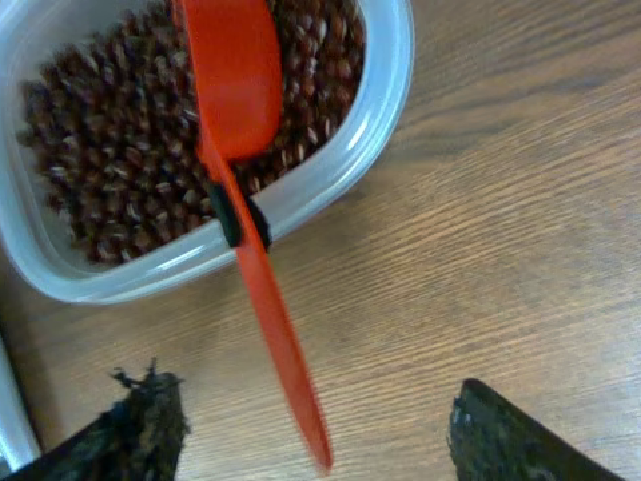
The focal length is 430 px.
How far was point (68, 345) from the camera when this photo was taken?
0.864 ft

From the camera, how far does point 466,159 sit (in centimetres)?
17.0

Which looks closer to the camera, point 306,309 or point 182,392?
point 306,309

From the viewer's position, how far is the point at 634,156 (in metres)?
0.15

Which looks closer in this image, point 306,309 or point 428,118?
point 428,118

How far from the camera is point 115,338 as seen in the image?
24.8 centimetres

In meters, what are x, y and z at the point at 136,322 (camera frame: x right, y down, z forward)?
(-0.102, 0.046, 0.242)

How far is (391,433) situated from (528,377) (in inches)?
2.43

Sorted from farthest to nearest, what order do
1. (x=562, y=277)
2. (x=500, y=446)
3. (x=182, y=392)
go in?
(x=182, y=392), (x=562, y=277), (x=500, y=446)

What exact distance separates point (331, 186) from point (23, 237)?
124 mm

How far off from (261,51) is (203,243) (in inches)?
2.53

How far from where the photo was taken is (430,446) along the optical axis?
181 mm

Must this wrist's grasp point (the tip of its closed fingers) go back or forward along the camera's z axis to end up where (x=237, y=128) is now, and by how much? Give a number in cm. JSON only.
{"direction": "forward", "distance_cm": 4.3}

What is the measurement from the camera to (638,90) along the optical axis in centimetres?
14.6

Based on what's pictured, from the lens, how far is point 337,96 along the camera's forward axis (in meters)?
0.14

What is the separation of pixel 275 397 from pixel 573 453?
0.538 ft

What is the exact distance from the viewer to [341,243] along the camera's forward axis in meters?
0.19

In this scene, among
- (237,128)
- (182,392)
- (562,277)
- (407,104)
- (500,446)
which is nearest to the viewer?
(500,446)

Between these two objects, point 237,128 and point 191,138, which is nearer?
point 237,128

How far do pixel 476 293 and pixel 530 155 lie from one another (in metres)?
0.06

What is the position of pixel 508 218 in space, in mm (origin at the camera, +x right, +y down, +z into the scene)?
(72, -8, 165)

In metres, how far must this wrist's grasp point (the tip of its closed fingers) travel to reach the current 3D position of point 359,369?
0.10

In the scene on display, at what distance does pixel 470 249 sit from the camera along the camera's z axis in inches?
6.73

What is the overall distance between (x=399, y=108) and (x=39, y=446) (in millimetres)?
310

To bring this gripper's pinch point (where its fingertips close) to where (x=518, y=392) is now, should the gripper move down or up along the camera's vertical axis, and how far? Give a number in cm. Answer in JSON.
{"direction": "down", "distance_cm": 2.4}

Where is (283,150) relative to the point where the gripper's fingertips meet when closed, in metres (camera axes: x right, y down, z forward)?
(-0.013, -0.066, 0.056)

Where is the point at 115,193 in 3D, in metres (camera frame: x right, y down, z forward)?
(-0.078, -0.018, 0.164)
